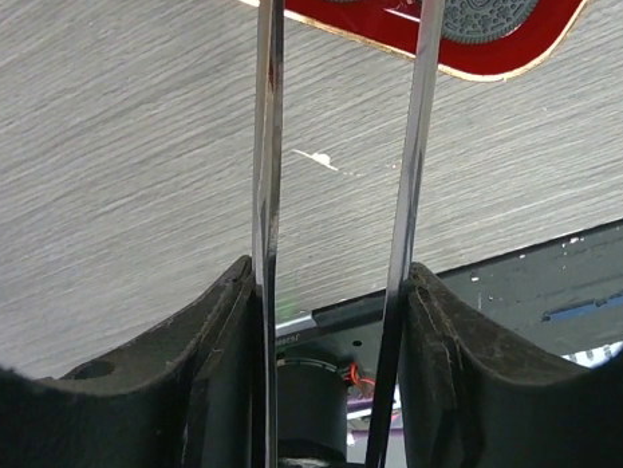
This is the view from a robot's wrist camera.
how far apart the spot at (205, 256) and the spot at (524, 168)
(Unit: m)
0.178
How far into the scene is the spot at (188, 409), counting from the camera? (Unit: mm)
63
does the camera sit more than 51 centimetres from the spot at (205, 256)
No.
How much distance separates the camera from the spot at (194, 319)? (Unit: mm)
97
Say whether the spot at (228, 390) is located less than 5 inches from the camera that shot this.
Yes.
